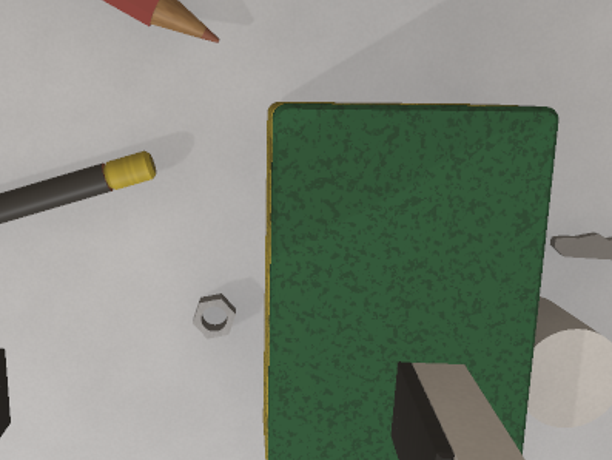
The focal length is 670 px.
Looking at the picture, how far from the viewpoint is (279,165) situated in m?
0.129

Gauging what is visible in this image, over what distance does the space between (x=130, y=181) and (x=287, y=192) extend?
0.149ft

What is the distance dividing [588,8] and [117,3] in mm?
110

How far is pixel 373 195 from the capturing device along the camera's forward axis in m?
0.132

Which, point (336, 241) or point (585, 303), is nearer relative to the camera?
point (336, 241)

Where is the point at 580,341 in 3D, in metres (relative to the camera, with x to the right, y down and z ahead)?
(0.061, 0.025, 0.152)

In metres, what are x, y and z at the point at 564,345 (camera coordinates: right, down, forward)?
(0.057, 0.026, 0.152)

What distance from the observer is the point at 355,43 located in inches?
6.30

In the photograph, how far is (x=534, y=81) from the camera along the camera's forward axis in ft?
0.545

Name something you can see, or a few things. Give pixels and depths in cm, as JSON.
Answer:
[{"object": "sponge", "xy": [393, 275], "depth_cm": 13.6}, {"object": "cap", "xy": [571, 369], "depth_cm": 15.4}, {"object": "nut", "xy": [208, 328], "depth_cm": 16.7}]

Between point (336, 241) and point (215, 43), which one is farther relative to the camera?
point (215, 43)

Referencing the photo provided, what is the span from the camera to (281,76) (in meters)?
0.160

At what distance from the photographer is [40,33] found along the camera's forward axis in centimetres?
15.3

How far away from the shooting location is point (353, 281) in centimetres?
13.5

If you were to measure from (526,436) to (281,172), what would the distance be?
109 millimetres

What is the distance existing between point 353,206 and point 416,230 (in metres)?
0.014

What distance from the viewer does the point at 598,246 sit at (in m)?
0.173
